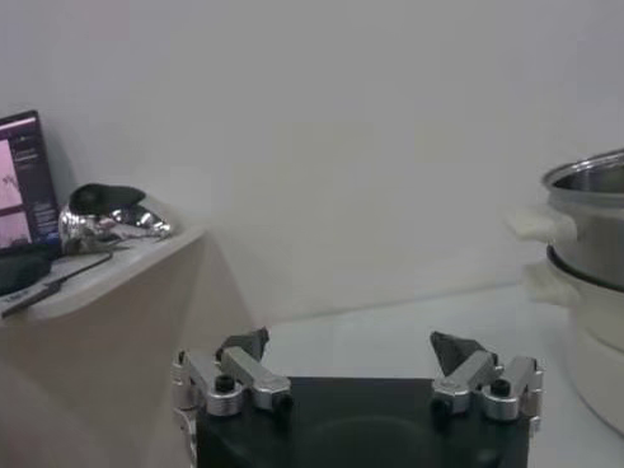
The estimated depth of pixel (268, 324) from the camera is 80 centimetres.
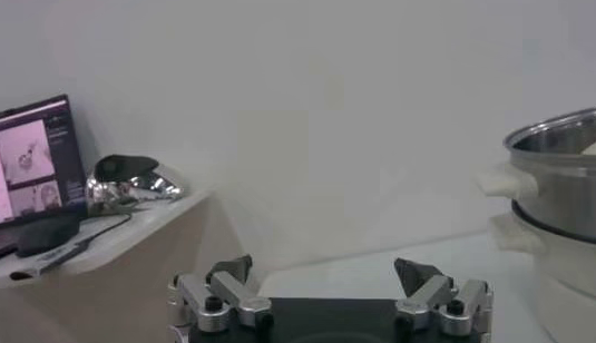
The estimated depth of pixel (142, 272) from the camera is 84 centimetres.
